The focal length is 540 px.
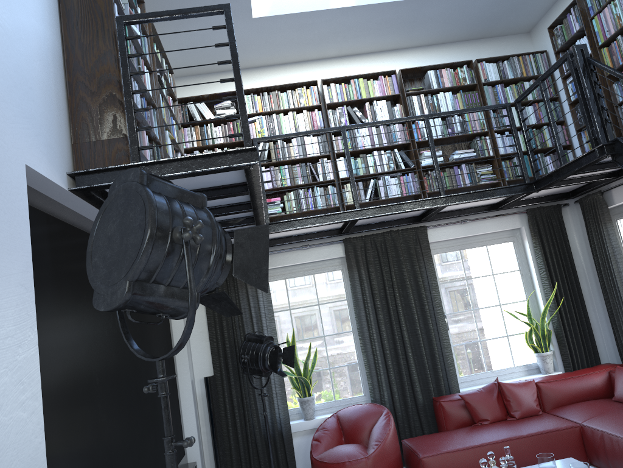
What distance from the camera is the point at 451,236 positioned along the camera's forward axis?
601 cm

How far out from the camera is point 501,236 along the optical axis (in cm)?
618

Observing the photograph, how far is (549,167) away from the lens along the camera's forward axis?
19.6ft

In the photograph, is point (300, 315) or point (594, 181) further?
point (300, 315)

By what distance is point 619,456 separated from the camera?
413cm

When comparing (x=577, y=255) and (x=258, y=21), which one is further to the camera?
(x=577, y=255)

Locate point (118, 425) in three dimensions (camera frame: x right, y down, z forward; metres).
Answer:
(-1.16, 1.29, 3.25)

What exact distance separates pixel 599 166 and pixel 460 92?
6.09ft

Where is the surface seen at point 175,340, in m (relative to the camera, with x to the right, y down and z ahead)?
(-1.35, 1.28, 5.35)

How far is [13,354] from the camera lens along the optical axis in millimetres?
1864

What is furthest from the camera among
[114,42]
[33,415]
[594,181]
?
[594,181]

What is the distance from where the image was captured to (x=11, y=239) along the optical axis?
6.51 ft

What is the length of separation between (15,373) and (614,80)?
5141 mm

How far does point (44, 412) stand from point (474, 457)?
356 centimetres

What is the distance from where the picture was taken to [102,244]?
1443 millimetres

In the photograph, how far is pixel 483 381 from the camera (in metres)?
5.84

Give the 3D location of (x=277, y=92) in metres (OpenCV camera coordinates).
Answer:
(-0.37, -1.32, 5.94)

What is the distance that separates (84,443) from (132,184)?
1.87 meters

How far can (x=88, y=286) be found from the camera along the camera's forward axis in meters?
3.09

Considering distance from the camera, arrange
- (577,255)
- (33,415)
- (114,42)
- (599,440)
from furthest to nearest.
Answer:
(577,255)
(599,440)
(114,42)
(33,415)

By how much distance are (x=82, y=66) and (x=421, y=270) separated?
408 cm

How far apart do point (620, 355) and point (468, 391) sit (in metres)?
1.60

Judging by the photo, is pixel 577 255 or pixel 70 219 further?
pixel 577 255
